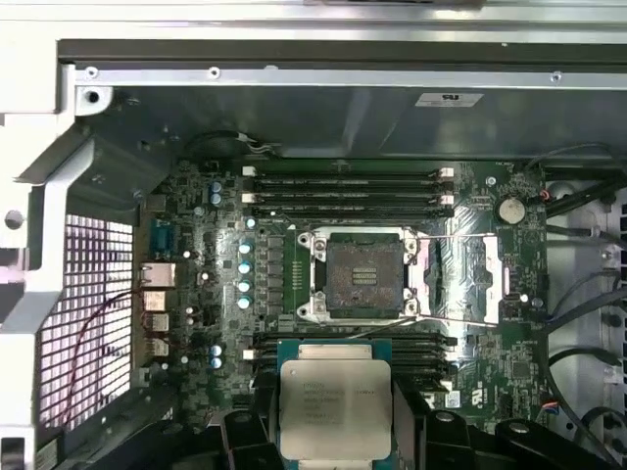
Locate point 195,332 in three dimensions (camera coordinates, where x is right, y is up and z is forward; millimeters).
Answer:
(-90, -71, 299)

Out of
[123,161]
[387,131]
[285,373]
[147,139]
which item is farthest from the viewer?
[387,131]

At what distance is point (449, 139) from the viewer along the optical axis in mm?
258

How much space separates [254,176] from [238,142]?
31 mm

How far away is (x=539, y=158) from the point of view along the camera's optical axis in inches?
11.16

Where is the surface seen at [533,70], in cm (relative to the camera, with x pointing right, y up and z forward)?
(9.0, 6.9, 15.6)

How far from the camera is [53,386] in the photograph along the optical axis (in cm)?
17.1

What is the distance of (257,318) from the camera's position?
11.82 inches

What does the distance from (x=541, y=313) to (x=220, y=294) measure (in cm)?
24.9

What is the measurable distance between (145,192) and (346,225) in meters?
0.145

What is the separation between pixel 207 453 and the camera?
0.098m

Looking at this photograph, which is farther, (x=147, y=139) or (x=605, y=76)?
(x=147, y=139)

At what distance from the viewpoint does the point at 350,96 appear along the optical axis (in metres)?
0.178

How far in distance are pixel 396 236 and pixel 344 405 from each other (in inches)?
6.83

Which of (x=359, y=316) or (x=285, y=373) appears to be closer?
(x=285, y=373)

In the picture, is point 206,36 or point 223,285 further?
point 223,285

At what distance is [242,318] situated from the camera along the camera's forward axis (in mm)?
300

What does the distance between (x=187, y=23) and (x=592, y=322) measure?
1.165 feet

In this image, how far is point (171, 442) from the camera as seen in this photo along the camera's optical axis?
97mm

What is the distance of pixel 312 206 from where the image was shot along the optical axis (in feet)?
0.995

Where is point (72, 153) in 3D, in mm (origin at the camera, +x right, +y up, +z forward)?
(-105, 38, 168)

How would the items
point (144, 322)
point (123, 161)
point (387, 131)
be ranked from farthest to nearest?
point (144, 322), point (387, 131), point (123, 161)

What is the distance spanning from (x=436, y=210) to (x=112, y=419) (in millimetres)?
259
